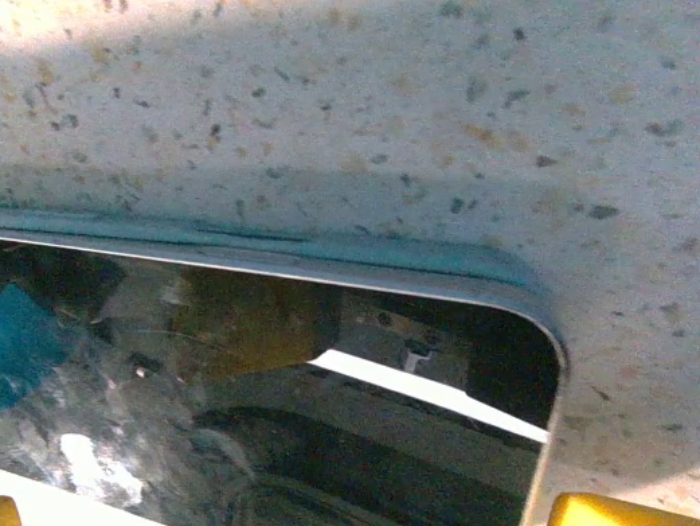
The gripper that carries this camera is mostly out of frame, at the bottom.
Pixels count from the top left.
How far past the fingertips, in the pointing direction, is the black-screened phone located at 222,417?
around 1.8 centimetres

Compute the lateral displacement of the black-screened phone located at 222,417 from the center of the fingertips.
left 1.2 centimetres

